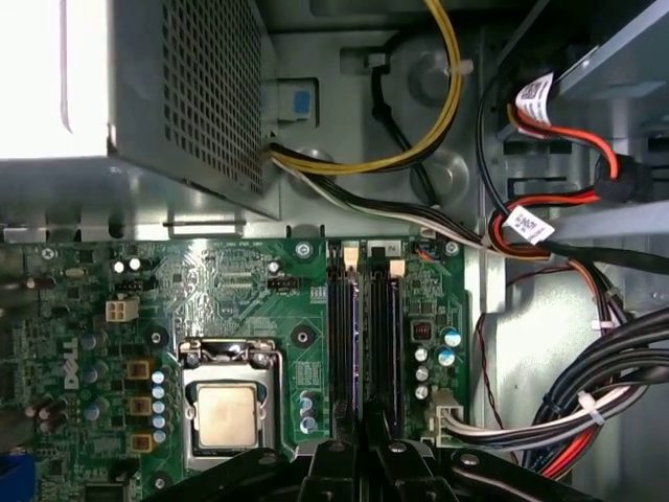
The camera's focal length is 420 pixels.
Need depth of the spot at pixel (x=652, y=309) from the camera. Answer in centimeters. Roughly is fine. 15 cm
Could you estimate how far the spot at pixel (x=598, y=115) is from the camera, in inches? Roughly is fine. 6 in
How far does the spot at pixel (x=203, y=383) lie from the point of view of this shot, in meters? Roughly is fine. 0.20 m
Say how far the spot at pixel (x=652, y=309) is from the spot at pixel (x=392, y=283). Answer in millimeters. 99 mm
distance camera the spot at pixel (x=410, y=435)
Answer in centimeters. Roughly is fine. 20 cm
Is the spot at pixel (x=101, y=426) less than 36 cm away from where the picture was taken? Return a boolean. true
